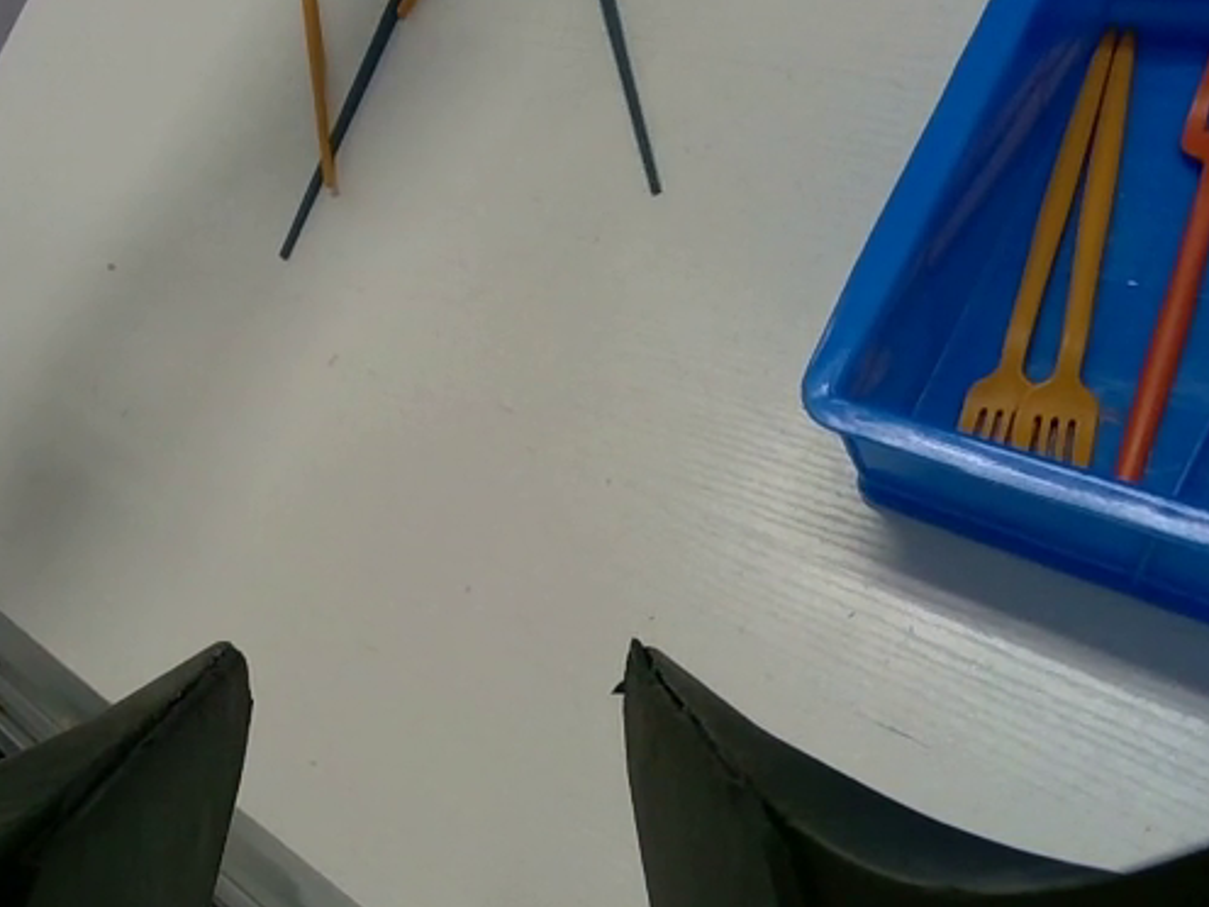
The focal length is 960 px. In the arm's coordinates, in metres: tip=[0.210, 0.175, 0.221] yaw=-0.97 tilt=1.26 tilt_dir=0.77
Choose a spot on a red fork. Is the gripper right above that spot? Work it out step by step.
Red fork: at (1193, 252)
Spot straight below the gripper: (751, 783)
Gap right in the image ≈ 0.152 m
Gap up in the image ≈ 0.151 m
Image right, in the arm's axes = (cos(yaw), sin(yaw)) = (cos(-0.97), sin(-0.97)) = (0.565, -0.825)
Image up, in the arm's axes = (-sin(yaw), cos(yaw)) = (0.825, 0.565)
Move = gap right × image right + gap up × image up = 0.152 × (0.565, -0.825) + 0.151 × (0.825, 0.565) = (0.210, -0.040) m
Goal = tip + move = (0.210, 0.175) + (0.210, -0.040) = (0.420, 0.135) m
Length of the move = √(0.210² + (-0.040)²) = 0.214 m
Lined up (within 0.02 m)? 0.214 ≥ 0.02, so no
